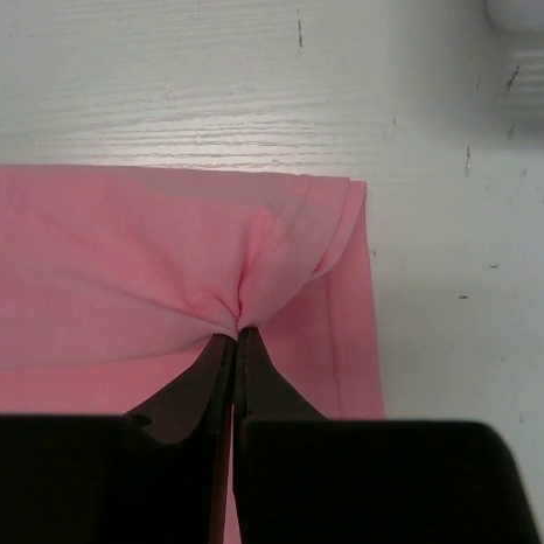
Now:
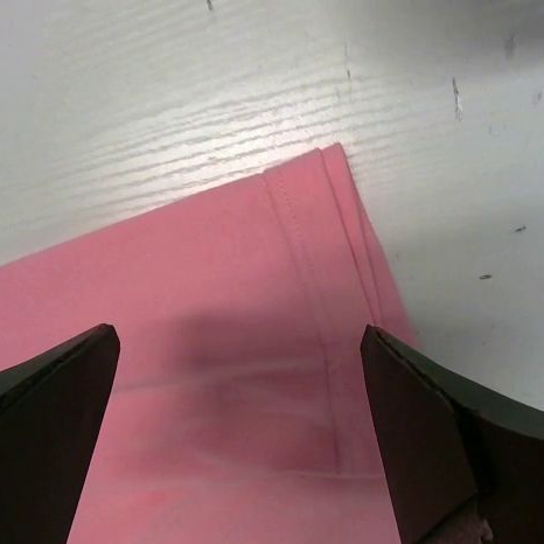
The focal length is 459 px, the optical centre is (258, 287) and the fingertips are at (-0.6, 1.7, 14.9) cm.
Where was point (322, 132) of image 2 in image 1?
[365, 161]
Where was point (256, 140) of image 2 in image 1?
[313, 155]
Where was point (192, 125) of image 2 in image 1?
[264, 131]
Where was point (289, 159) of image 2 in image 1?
[335, 175]
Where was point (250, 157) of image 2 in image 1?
[305, 166]
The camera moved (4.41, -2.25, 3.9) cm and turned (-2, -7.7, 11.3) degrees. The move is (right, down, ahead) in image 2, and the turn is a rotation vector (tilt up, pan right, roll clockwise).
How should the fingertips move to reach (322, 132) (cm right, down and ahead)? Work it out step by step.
Match in image 1: (365, 161)
Lens distortion: small
With the camera's turn undone = (365, 161) rotated by (2, 7.7, -11.3) degrees = (403, 113)
Disparity in x = 403 - 322 = 81 px
Pixels from centre = 403 - 258 = 145 px
Depth = (focal length * move right - pixels from centre * move ahead) / disparity = (459 * 4.41 - 145 * 3.9) / 81 = (2024.19 - 565.5) / 81 = 1458.69 / 81 = 18.0 cm
Right of the camera = (x - centre x) * depth / focal length = (322 - 258) * 18.0 / 459 = 2.5 cm
Down from the camera = (y - centre y) * depth / focal length = (132 - 287) * 18.0 / 459 = -6.1 cm
Offset = (right, down, depth) - fingertips = (2.5, -6.1, 18.0) - (-0.6, 1.7, 14.9) = (3.1, -7.8, 3.1) cm
If I closed now, would that point be between the fingertips? no
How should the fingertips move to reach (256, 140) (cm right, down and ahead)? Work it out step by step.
Match in image 1: (313, 155)
Lens distortion: small
With the camera's turn undone = (313, 155) rotated by (2, 7.7, -11.3) degrees = (348, 120)
Disparity in x = 348 - 256 = 92 px
Pixels from centre = 348 - 258 = 90 px
Depth = (focal length * move right - pixels from centre * move ahead) / disparity = (459 * 4.41 - 90 * 3.9) / 92 = (2024.19 - 351) / 92 = 1673.19 / 92 = 18.2 cm
Right of the camera = (x - centre x) * depth / focal length = (256 - 258) * 18.2 / 459 = -0.1 cm
Down from the camera = (y - centre y) * depth / focal length = (140 - 287) * 18.2 / 459 = -5.8 cm
Offset = (right, down, depth) - fingertips = (-0.1, -5.8, 18.2) - (-0.6, 1.7, 14.9) = (0.5, -7.5, 3.3) cm
If I closed now, would that point be between the fingertips? no
